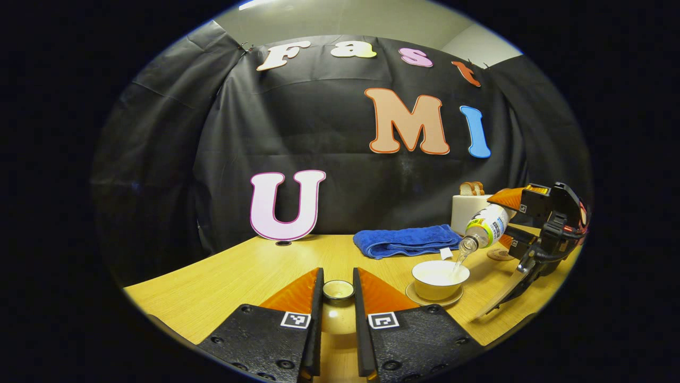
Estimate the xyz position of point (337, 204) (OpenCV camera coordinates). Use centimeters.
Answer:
(-1.0, 4.5, 69.7)

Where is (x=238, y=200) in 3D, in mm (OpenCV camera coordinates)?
(-436, 31, 640)

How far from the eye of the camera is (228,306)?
0.160m

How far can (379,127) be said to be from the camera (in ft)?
1.972

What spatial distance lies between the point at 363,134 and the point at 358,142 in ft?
0.152

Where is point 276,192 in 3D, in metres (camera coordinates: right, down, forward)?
(-0.266, -0.010, 0.685)

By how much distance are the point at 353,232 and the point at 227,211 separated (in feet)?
1.815

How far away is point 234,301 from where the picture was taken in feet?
0.583

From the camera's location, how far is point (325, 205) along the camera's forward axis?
0.700 m

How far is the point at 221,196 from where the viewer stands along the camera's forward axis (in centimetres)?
59.7

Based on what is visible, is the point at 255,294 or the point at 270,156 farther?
the point at 270,156

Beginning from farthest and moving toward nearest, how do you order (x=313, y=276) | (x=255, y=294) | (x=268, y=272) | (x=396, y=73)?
(x=396, y=73), (x=268, y=272), (x=255, y=294), (x=313, y=276)

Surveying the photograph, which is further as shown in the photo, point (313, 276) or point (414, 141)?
point (414, 141)

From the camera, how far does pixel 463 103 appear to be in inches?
23.53

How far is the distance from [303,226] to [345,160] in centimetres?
33.4

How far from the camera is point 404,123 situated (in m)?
0.603

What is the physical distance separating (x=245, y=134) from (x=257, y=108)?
0.532 feet

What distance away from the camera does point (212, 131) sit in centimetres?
56.6

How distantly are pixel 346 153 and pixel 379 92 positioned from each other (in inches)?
13.35

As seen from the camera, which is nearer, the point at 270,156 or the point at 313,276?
the point at 313,276

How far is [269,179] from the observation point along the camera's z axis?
0.685 metres

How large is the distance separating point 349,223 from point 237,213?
488mm

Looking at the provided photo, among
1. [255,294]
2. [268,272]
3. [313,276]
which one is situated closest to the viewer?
[313,276]
